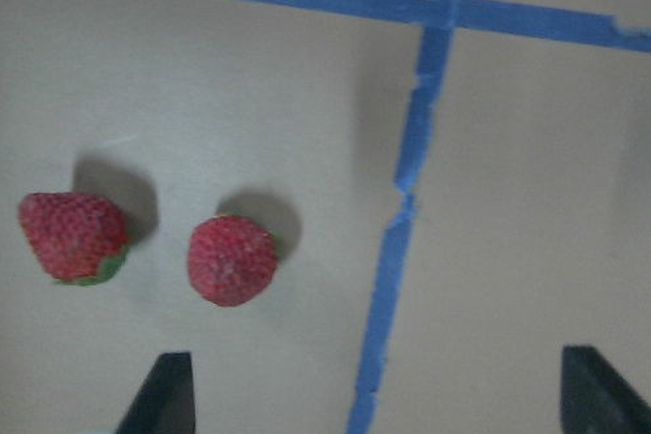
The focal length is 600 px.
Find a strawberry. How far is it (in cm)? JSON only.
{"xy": [74, 231], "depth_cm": 20.0}
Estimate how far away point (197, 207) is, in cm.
22.1
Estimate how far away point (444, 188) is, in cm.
21.0
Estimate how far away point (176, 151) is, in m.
0.215
